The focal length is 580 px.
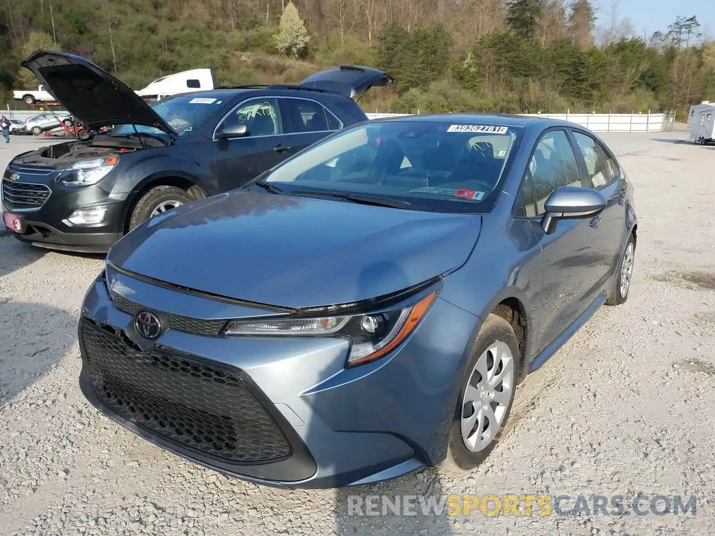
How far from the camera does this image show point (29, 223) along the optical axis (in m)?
5.37

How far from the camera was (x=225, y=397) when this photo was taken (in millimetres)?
1981

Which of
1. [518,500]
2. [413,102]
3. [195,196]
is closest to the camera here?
[518,500]

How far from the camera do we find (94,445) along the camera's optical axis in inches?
106

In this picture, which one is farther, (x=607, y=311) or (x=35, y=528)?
(x=607, y=311)

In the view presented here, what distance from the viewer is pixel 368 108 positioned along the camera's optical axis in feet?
189

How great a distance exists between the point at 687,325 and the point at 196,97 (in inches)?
215

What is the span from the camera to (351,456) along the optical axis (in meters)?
2.02

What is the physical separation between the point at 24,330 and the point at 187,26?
8560 cm

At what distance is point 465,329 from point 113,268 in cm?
150

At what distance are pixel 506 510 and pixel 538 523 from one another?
0.42 ft

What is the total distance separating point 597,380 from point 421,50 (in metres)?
69.5

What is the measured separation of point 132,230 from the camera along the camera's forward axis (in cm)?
279

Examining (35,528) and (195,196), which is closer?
(35,528)

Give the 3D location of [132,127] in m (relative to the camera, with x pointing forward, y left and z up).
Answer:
(6.15, 2.40, 1.50)

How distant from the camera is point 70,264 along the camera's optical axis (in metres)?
5.62

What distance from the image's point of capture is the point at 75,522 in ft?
7.22

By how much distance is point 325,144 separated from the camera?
3.83 m

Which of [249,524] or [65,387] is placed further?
[65,387]

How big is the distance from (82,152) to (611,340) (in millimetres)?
4990

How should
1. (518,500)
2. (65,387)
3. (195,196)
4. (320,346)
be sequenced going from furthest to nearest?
(195,196), (65,387), (518,500), (320,346)

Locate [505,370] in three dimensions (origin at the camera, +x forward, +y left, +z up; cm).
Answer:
(265, -68, -47)

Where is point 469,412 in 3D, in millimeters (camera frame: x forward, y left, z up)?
(2436, -474, -614)
